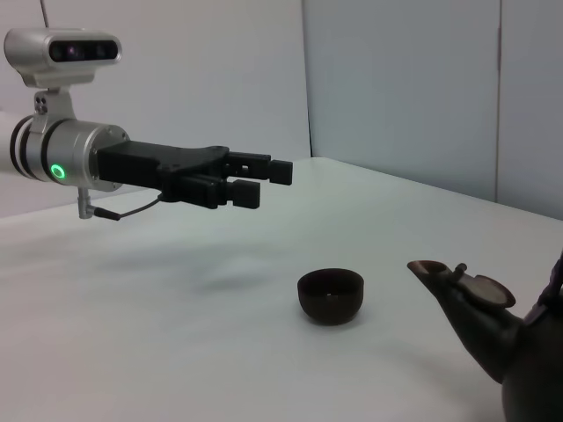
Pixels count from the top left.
Q: Next, the distance between the point at (x=365, y=34) and the cup located at (x=331, y=295).
A) 50.8 centimeters B) 73.0 centimeters
A: A)
Q: Which of the two, the point at (x=365, y=34) or the cup located at (x=331, y=295), is further from the camera?
A) the cup located at (x=331, y=295) B) the point at (x=365, y=34)
A: B)
Q: What is the distance between the point at (x=550, y=207) and the point at (x=268, y=335), measured point to point?
A) 18.0 centimeters B) 38.9 centimeters
A: B)
Q: Looking at this photo, what's the depth of the point at (x=307, y=302)?
A) 39.9 centimeters B) 79.8 centimeters
A: A)
Q: What's the spatial distance between the point at (x=417, y=232) and the point at (x=165, y=213)?
A) 19.7 centimeters B) 33.3 centimeters C) 56.2 centimeters
A: B)
Q: Depth of the point at (x=500, y=331) from the viewer?
A) 13.8 centimeters B) 7.7 centimeters C) 44.4 centimeters D) 24.7 centimeters
A: D)
